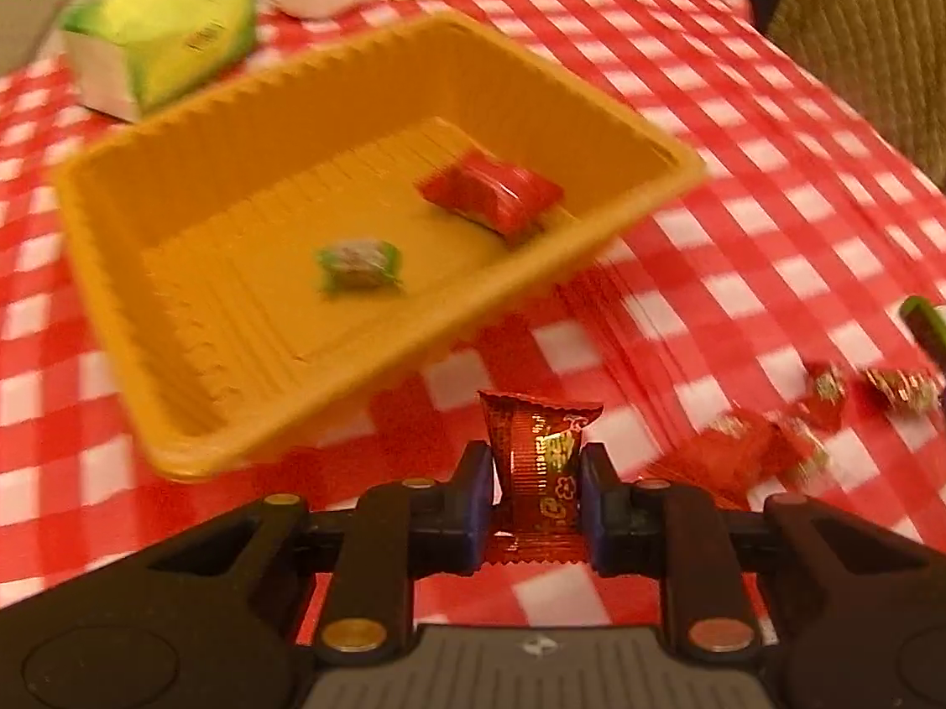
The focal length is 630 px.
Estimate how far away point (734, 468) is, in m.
0.234
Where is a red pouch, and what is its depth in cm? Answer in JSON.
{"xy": [505, 198], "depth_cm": 31.7}
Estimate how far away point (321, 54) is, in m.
0.333
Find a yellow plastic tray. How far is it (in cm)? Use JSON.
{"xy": [198, 217], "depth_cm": 31.8}
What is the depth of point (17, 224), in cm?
30.5
